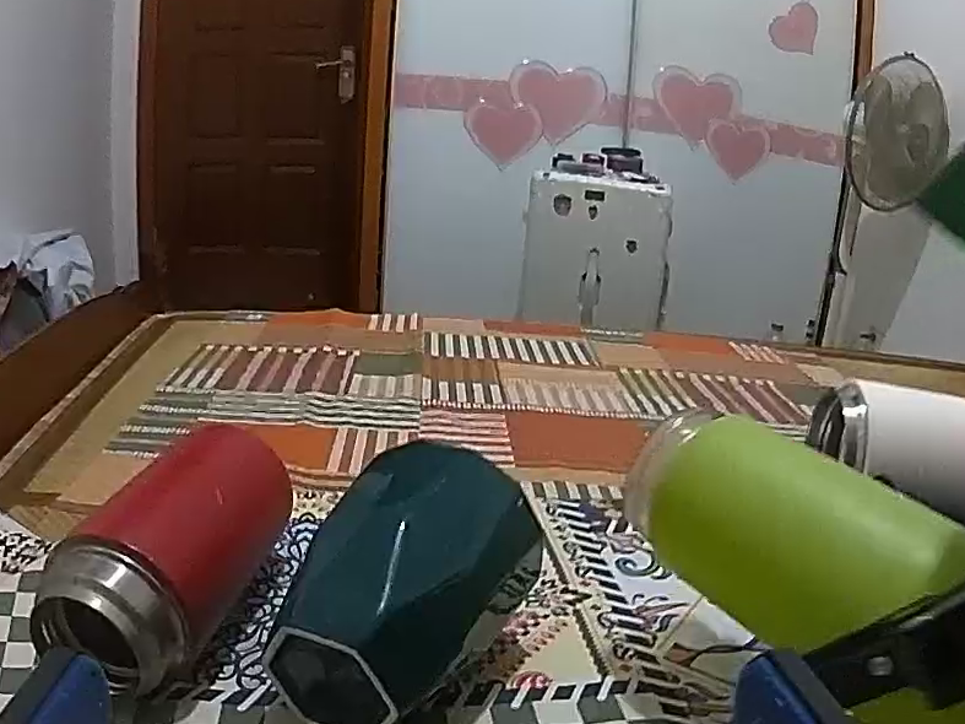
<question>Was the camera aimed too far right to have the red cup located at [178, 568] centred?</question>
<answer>Yes</answer>
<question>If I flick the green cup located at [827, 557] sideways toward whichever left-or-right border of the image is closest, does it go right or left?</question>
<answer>Right</answer>
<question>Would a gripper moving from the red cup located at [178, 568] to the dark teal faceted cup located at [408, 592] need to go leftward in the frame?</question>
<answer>No</answer>
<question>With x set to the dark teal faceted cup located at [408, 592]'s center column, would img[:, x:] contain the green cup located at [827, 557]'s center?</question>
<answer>Yes</answer>
